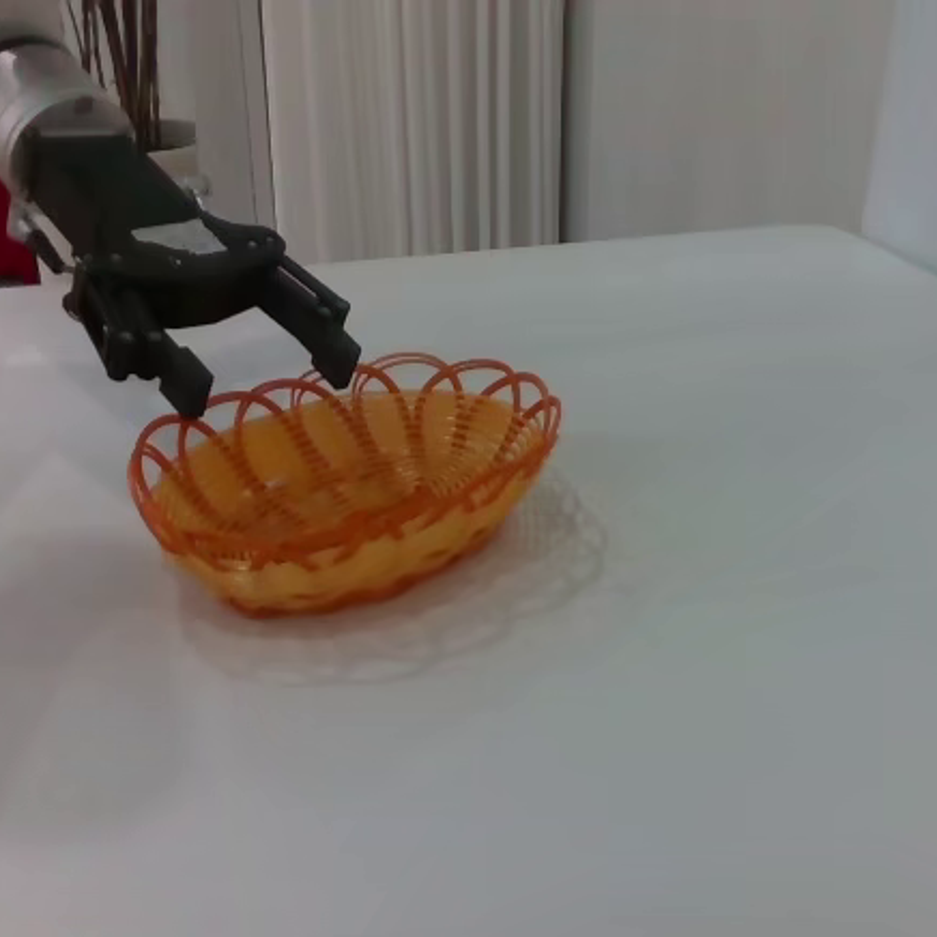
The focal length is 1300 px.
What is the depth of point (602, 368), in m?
0.677
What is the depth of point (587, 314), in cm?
75.7
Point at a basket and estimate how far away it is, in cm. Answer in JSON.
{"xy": [306, 499], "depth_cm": 53.7}
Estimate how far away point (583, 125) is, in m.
1.929
